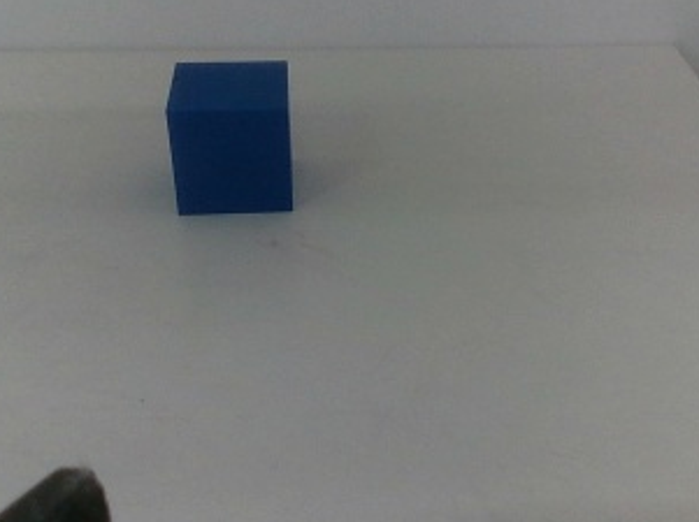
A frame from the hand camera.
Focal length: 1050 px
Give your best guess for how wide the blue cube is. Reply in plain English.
Width-wise, the blue cube comes in at 50 millimetres.
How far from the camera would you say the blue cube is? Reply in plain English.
The blue cube has a depth from the camera of 449 millimetres.
